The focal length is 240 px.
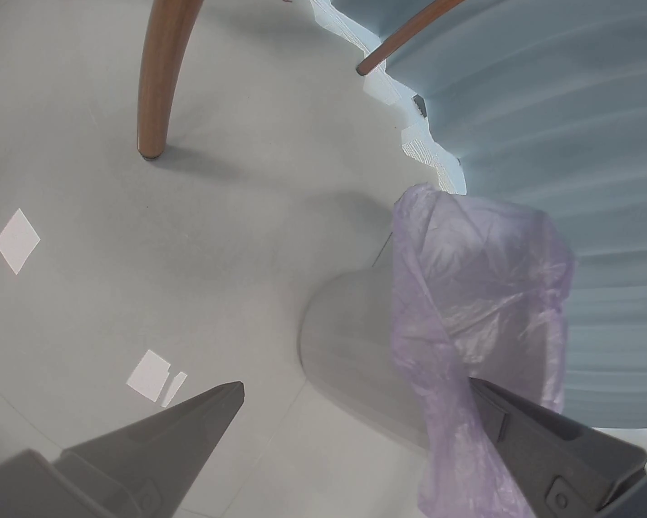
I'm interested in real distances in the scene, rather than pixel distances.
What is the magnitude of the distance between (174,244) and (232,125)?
15.8 cm

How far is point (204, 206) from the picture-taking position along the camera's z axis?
0.236 metres

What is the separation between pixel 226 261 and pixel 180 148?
0.133 m

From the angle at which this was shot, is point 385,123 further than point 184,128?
Yes

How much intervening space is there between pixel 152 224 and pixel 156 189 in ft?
0.117

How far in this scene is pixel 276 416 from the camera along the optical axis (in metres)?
0.274

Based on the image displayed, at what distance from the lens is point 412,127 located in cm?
50.1

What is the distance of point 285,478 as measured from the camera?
259 millimetres

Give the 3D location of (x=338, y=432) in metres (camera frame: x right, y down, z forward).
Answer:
(0.018, 0.277, 0.322)

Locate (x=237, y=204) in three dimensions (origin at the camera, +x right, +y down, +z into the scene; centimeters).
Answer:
(-9.6, -6.0, 25.6)

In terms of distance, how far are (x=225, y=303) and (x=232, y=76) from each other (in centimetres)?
28.9

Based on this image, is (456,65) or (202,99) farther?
(456,65)

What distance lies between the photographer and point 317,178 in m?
0.323

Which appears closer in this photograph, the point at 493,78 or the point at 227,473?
the point at 227,473

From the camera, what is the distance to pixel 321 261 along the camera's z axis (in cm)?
31.0

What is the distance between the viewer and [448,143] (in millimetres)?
473

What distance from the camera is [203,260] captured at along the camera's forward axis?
9.06 inches

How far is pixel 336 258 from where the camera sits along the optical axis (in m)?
0.325

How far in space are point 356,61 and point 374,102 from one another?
0.112m

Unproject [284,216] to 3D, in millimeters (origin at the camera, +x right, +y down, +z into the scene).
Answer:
(-48, -52, 288)

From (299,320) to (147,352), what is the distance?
16.9 cm
